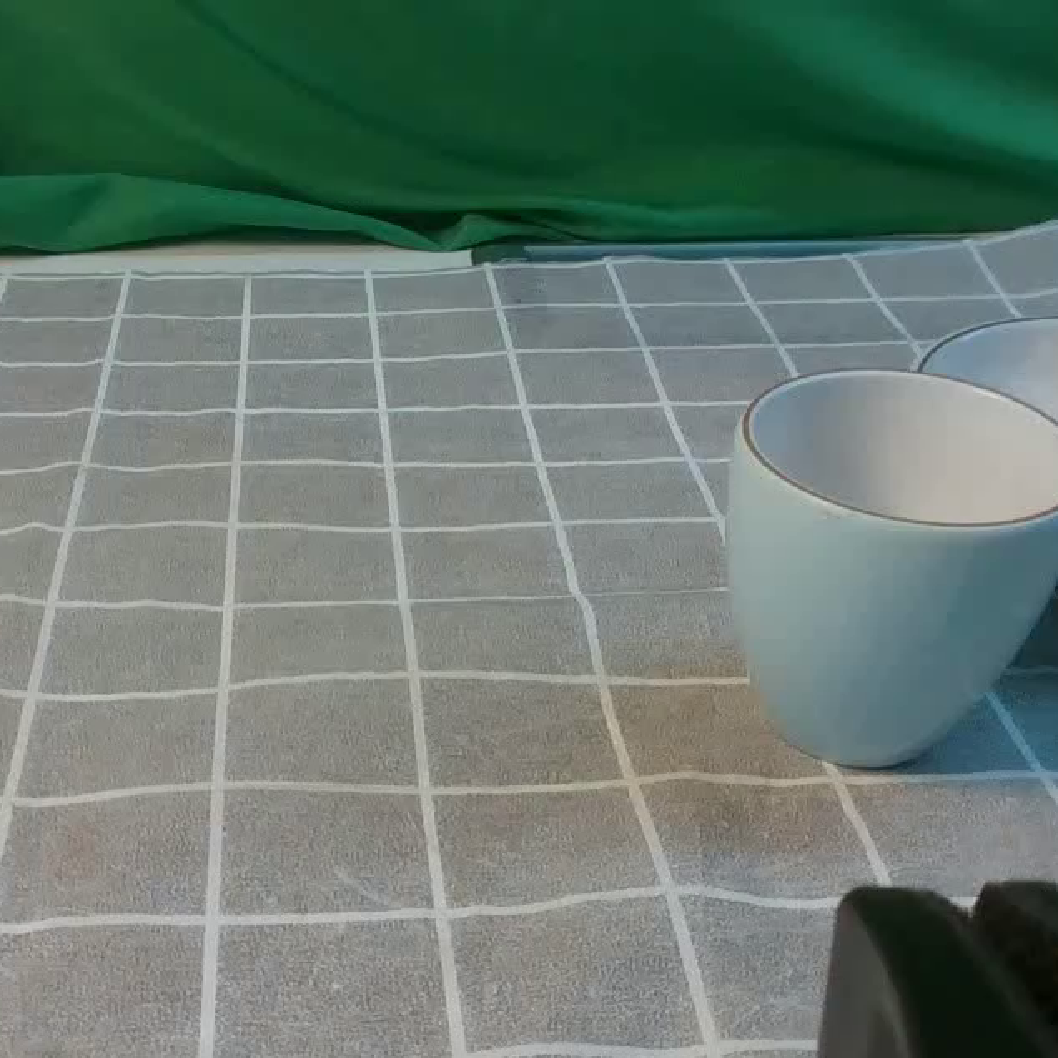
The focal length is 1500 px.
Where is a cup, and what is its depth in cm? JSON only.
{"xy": [894, 568], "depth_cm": 30.9}
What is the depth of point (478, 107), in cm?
60.1
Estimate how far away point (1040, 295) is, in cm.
57.5
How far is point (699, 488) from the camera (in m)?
0.46
